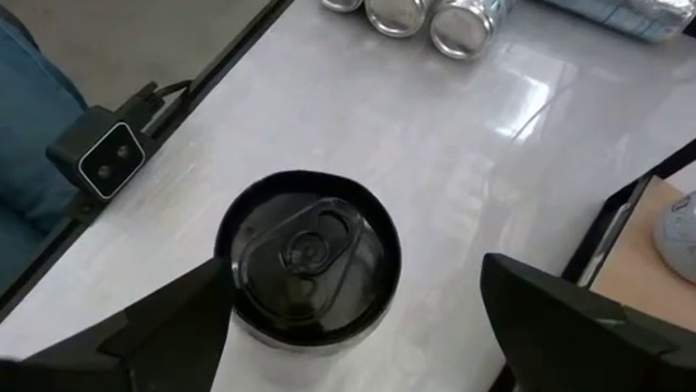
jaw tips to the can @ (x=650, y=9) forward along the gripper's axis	31.2 cm
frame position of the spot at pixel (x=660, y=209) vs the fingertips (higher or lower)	higher
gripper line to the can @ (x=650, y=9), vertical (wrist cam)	up: 9.7 cm
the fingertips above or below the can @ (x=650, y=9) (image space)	below
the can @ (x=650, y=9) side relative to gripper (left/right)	right
